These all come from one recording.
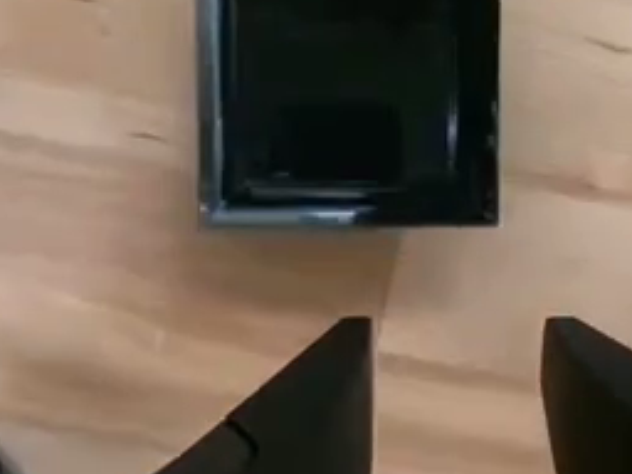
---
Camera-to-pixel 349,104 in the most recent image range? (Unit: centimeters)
Roughly 17.6 centimetres.

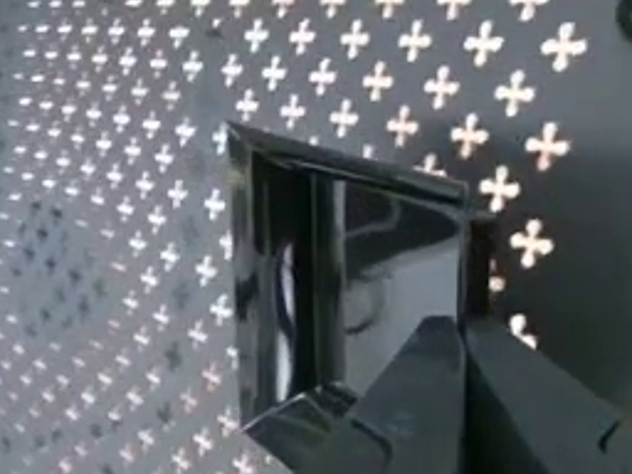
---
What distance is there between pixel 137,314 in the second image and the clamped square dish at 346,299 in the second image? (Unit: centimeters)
Around 9.0 centimetres, point to point.

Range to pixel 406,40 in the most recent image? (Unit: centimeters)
I'd estimate 14.6 centimetres.

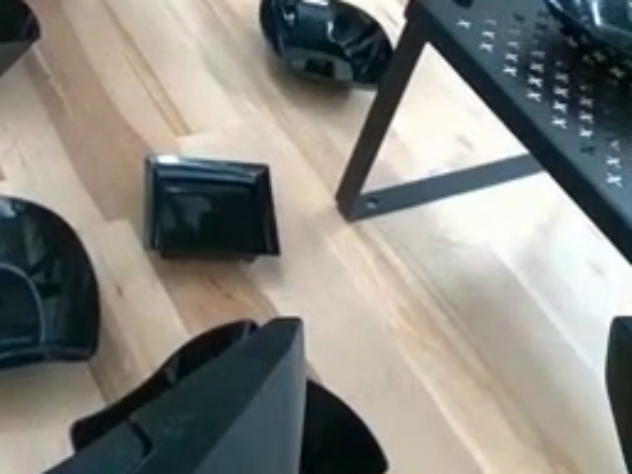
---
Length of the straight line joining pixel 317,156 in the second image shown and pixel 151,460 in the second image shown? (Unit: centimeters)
About 11.1 centimetres.

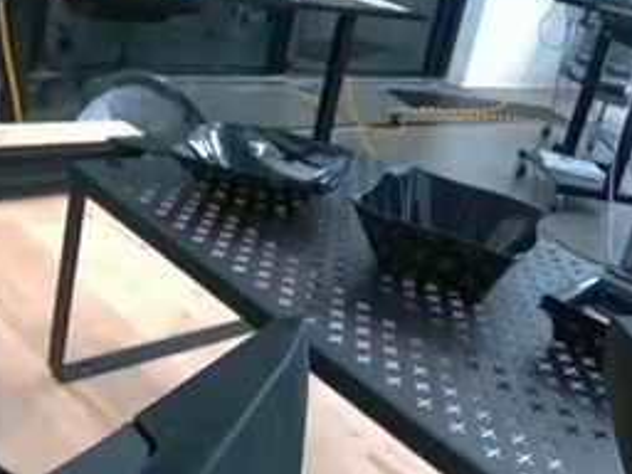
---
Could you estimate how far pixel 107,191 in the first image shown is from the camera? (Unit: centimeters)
Roughly 18.0 centimetres.

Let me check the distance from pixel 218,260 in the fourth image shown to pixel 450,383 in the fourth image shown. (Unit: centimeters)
~12.3 centimetres

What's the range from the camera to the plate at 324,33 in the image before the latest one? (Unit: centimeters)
I'd estimate 50.8 centimetres.

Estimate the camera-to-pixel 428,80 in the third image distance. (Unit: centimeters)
Estimated at 54.0 centimetres.

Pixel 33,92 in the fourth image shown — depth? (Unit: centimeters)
344.5 centimetres or so.

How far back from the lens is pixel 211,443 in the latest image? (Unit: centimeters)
Close to 7.1 centimetres.

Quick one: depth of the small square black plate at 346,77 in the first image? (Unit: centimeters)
Close to 17.6 centimetres.

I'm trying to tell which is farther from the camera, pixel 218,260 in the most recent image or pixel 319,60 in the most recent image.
Pixel 319,60 in the most recent image, it's more distant.

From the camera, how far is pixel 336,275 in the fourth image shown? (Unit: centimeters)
Around 37.9 centimetres.

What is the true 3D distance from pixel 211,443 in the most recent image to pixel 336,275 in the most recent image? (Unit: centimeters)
~30.8 centimetres

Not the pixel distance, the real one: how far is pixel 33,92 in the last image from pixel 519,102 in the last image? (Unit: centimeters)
roughly 308.0 centimetres

